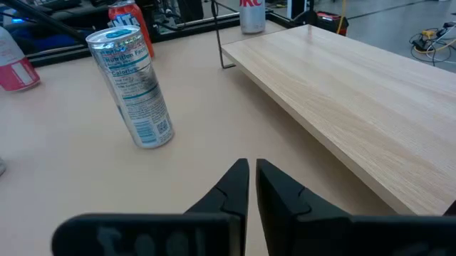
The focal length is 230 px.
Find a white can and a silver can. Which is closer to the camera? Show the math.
White can: at (251, 21), depth ≈ 58.0 cm
Silver can: at (117, 46), depth ≈ 21.1 cm
Compare the depths: 21.1 < 58.0
Closer to the camera: silver can
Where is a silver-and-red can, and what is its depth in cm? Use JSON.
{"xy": [19, 77], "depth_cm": 45.6}
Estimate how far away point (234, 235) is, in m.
0.034
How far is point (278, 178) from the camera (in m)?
0.083
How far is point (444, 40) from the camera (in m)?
2.104
